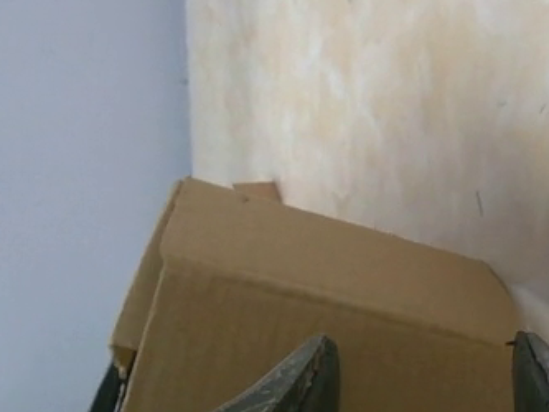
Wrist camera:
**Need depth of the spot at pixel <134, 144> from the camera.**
That's 834 millimetres.

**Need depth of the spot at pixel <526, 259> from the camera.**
That's 187 millimetres.

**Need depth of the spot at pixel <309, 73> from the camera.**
That's 367 millimetres.

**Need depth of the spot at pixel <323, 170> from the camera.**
That's 358 millimetres.

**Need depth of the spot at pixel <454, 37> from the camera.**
That's 218 millimetres.

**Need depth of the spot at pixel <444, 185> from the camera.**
That's 231 millimetres.

